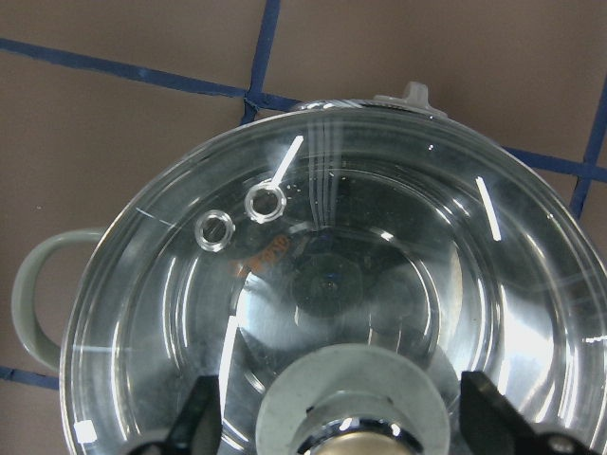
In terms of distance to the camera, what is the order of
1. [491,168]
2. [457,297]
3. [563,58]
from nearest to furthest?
1. [491,168]
2. [457,297]
3. [563,58]

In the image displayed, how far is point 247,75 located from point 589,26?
23.8cm

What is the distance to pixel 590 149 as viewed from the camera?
30.9 cm

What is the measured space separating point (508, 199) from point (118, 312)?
0.585ft

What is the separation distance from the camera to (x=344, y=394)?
0.482ft

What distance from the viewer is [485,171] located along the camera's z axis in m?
0.188

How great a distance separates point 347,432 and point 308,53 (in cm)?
25.0

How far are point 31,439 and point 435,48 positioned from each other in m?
0.417

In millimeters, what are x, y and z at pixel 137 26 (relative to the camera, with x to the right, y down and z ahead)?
(-115, -139, 302)

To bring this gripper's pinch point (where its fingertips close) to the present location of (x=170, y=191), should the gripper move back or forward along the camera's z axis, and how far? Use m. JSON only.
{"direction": "forward", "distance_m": 0.023}

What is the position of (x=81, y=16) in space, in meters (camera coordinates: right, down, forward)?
(-0.154, -0.145, 0.302)

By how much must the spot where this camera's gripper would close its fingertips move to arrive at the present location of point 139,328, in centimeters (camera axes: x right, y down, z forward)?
(-8.9, -1.1, 4.5)

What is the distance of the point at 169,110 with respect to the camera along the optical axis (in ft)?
1.013

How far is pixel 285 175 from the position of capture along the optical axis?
0.204 m

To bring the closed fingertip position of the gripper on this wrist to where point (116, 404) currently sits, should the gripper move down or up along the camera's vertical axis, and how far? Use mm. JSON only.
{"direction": "down", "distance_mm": 20}

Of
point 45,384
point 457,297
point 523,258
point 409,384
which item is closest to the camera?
point 409,384

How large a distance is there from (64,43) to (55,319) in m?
0.199

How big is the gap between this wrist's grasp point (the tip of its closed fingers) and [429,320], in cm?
12.9

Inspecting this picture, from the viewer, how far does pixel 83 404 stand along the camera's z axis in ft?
0.608

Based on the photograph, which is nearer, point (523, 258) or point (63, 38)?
point (523, 258)

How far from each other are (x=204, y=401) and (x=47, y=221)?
25.3 cm

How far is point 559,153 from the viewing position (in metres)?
0.310

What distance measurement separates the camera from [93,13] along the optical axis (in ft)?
0.990

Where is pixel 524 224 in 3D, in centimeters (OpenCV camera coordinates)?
(9.7, -0.2, 19.5)

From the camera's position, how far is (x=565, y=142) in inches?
12.17

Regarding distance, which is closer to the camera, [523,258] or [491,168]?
[491,168]

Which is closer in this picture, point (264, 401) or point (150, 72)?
point (264, 401)
